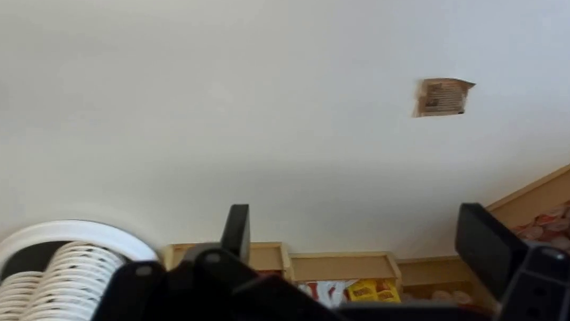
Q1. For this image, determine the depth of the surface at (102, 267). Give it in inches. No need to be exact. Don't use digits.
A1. Nineteen inches

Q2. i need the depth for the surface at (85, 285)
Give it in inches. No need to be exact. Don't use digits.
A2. Eighteen inches

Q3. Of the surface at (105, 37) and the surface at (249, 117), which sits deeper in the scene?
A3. The surface at (249, 117)

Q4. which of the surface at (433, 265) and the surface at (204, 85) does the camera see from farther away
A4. The surface at (433, 265)

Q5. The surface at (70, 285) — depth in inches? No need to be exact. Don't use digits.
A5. Seventeen inches

